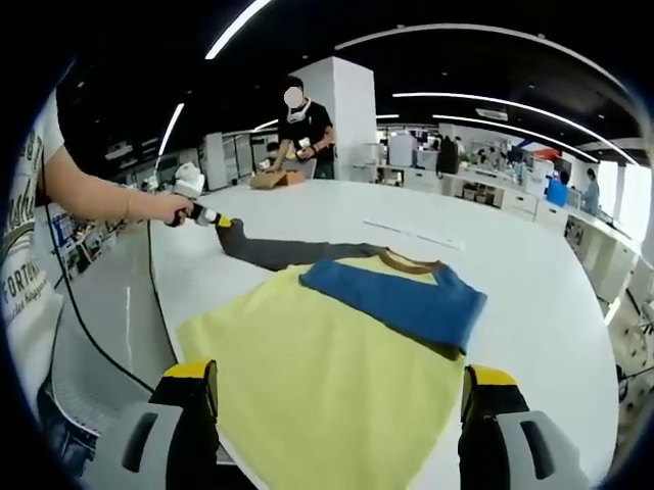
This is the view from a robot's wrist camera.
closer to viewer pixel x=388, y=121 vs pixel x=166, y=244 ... pixel x=166, y=244
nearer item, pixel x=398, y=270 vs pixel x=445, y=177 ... pixel x=398, y=270
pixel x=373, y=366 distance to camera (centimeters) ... 22
